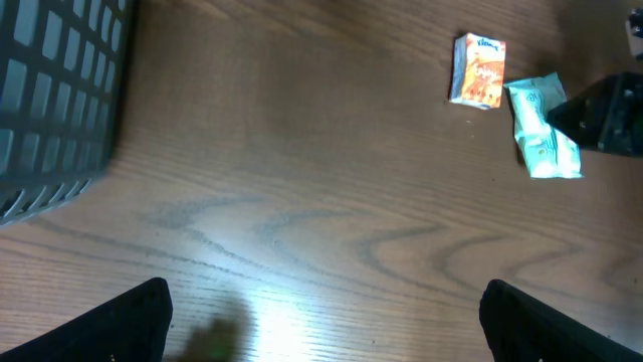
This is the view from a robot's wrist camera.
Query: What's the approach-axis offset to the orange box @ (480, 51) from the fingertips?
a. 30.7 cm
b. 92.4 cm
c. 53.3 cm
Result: a
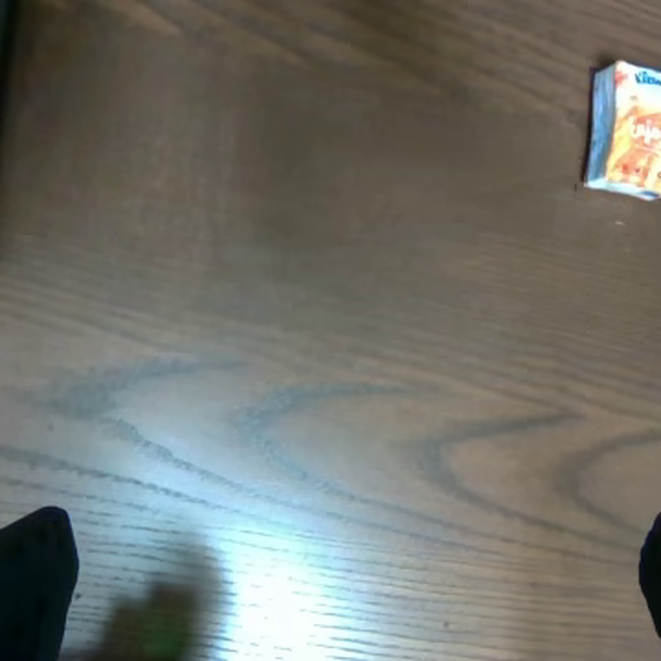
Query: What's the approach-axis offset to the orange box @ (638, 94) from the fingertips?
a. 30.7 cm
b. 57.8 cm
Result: a
